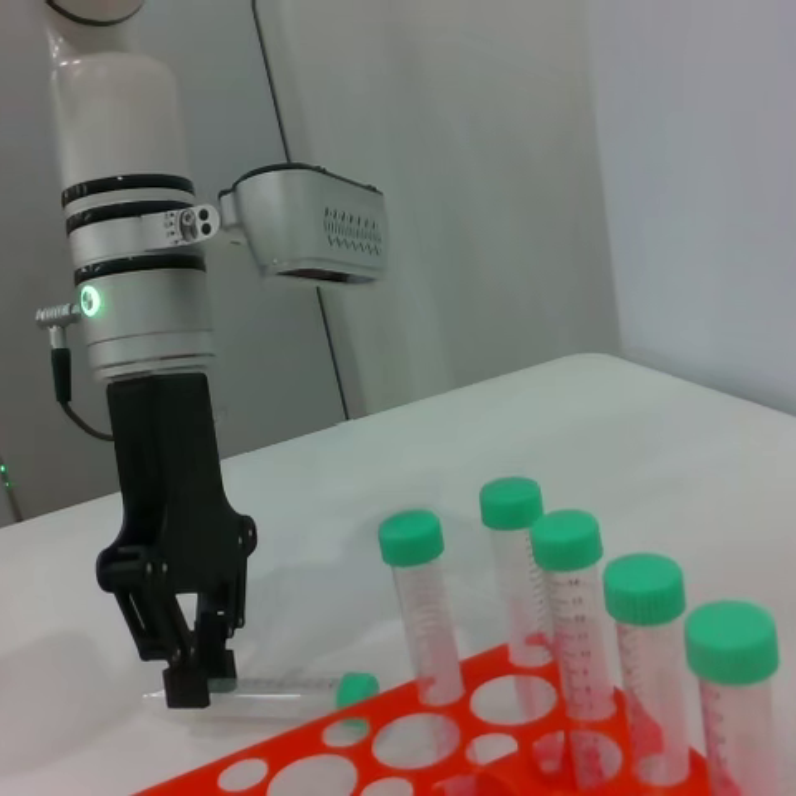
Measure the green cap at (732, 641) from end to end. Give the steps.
Real size ~ 2.1 cm
Edge pixels: (732, 602), (732, 685)
Apparent size = 685 - 602 = 83 px
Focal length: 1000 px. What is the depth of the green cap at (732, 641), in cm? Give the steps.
Depth = focal length * real size / apparent size = 1000 * 2.1 / 83 = 25.3 cm
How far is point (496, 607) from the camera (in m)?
0.511
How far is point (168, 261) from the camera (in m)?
0.428
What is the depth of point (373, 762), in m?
0.324
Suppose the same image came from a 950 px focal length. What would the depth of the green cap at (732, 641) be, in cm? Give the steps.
Depth = focal length * real size / apparent size = 950 * 2.1 / 83 = 24.0 cm
